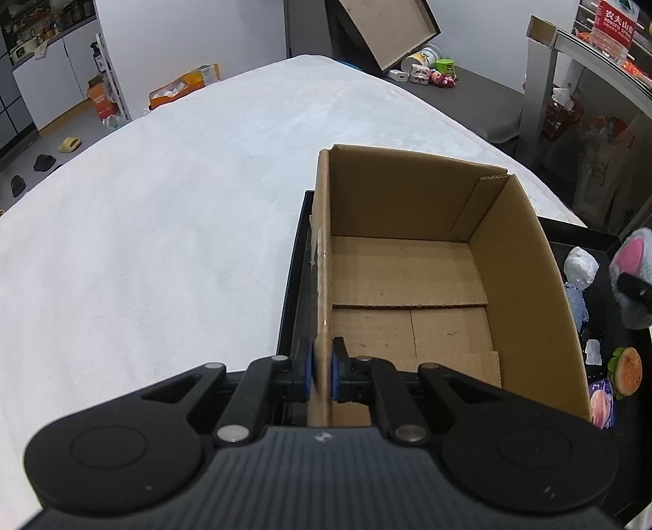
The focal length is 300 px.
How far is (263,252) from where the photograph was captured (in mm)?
278

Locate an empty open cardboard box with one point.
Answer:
(412,281)

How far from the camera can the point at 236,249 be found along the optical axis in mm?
281

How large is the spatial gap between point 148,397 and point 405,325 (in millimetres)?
180

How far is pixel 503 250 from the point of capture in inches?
8.00

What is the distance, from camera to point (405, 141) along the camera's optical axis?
1.232 ft

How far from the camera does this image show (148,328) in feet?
0.771

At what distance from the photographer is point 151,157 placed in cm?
38.1

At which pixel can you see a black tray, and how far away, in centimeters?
[291,281], 23.5 centimeters

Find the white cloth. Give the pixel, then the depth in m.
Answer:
(163, 224), 0.303 m

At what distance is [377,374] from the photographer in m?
0.088

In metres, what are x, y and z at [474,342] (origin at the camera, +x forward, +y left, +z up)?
(0.206, -0.117, -0.055)

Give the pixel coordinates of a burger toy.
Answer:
(628, 371)

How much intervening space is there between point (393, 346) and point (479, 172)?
145mm

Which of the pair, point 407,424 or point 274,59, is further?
point 274,59

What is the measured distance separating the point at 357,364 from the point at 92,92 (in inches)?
85.28

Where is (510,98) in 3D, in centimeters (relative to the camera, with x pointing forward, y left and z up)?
(57.4, -48.5, 44.1)

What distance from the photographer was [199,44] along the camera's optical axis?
1035 millimetres

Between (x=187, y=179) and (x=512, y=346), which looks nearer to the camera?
(x=512, y=346)

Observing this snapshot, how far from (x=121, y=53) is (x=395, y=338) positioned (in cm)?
149.7

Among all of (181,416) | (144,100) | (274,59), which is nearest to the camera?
(181,416)
